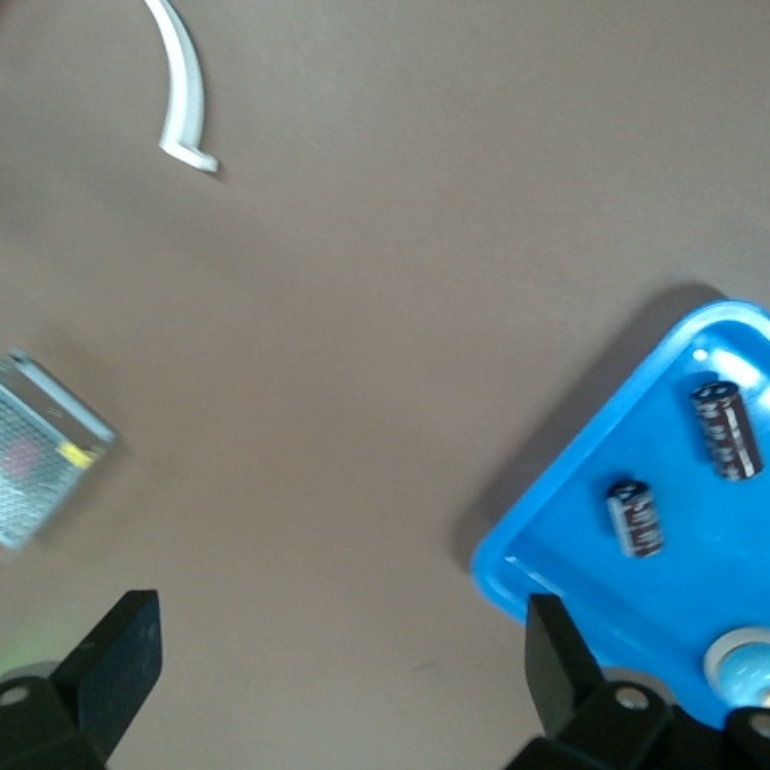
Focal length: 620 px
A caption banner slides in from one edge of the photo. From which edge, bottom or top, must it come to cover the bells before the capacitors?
bottom
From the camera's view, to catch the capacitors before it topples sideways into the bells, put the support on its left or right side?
right
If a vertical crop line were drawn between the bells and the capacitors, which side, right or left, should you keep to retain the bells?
right
